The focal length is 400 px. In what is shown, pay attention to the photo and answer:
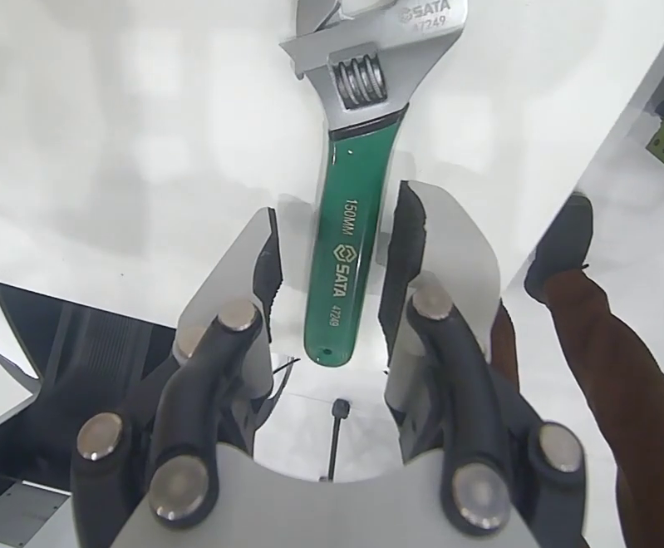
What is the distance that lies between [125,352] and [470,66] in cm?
65.9

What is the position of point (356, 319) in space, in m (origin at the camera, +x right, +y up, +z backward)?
(0.008, -0.016, -0.143)

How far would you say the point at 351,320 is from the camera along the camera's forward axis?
0.467 feet

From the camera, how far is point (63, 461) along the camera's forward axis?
62.5cm

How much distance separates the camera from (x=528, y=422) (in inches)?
2.87

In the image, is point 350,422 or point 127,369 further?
point 350,422

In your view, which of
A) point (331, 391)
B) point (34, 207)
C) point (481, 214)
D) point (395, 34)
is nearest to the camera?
point (395, 34)

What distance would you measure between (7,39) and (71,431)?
66.9 centimetres

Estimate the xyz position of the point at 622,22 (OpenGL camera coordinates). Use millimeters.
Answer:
(67, 57, -79)

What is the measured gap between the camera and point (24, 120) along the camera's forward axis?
121 mm

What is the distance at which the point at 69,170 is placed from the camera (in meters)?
0.132

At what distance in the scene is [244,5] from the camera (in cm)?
9.0

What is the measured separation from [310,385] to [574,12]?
1.194m

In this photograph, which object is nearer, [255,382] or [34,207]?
[255,382]

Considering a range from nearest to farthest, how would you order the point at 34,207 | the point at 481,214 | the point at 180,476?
the point at 180,476 → the point at 481,214 → the point at 34,207

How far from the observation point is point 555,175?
0.352 ft

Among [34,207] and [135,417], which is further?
[34,207]

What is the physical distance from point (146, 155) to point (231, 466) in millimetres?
98

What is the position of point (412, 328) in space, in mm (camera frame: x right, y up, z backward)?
(16, -11, -82)

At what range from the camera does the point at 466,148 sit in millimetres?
106

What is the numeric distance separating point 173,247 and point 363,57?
99 millimetres

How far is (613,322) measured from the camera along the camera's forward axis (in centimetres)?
66.3

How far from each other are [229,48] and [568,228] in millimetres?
800
